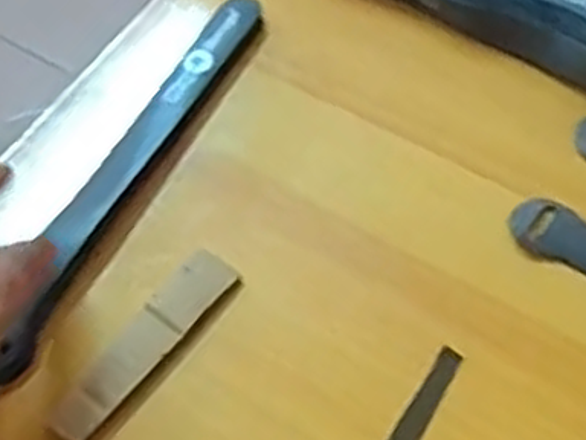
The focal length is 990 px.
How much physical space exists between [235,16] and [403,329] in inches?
6.69

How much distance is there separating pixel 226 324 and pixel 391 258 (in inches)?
2.74

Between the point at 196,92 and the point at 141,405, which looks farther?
the point at 196,92

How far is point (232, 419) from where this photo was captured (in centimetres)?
37.1

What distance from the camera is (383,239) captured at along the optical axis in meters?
0.402

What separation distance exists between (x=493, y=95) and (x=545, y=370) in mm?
134

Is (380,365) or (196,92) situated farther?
(196,92)

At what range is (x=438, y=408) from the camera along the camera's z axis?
36.6cm

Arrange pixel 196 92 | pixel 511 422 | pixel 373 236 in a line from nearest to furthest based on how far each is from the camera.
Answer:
pixel 511 422 < pixel 373 236 < pixel 196 92

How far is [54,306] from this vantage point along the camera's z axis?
1.299 feet

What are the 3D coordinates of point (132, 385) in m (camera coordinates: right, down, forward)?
(-0.059, 0.061, 0.380)

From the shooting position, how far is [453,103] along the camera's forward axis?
1.448 feet

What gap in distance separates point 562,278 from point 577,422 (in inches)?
2.29

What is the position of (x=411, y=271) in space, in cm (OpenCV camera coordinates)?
(4.7, 2.0, 39.4)

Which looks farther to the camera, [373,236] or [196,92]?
[196,92]

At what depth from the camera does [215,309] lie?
392 millimetres

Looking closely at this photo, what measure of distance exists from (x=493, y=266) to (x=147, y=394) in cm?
14.1

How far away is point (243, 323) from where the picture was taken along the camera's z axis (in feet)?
1.278

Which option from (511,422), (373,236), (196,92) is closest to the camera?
(511,422)

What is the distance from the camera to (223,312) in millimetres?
392

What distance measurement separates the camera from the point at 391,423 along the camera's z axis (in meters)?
0.366

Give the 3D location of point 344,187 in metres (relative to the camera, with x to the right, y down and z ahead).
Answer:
(0.022, -0.014, 0.415)

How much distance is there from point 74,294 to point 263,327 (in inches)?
2.96
